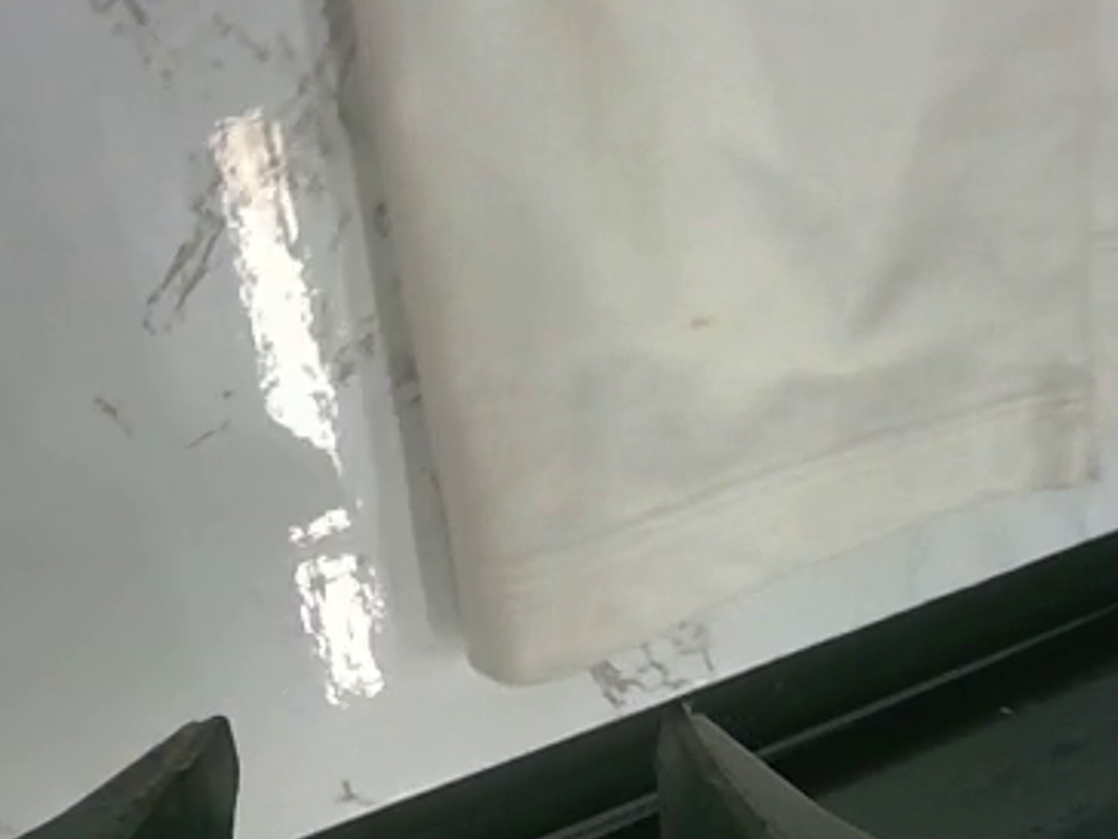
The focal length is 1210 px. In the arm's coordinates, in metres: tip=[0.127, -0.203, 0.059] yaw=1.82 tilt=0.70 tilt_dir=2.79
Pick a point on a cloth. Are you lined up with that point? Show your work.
Cloth: at (821, 189)
Where the gripper would land if lowered vertically: (303, 625)
Error right in the image ≈ 0.095 m
Error up in the image ≈ 0.067 m
Image right, in the arm's axes = (cos(yaw), sin(yaw)) = (cos(1.82), sin(1.82)) = (-0.247, 0.969)
Image up, in the arm's axes = (-sin(yaw), cos(yaw)) = (-0.969, -0.247)
Move = error right × image right + error up × image up = 0.095 × (-0.247, 0.969) + 0.067 × (-0.969, -0.247) = (-0.088, 0.076) m
Goal = tip + move = (0.127, -0.203) + (-0.088, 0.076) = (0.039, -0.127) m
Distance to move = √((-0.088)² + 0.076²) = 0.116 m
Lined up (within 0.02 m)? 0.116 ≥ 0.02, so no
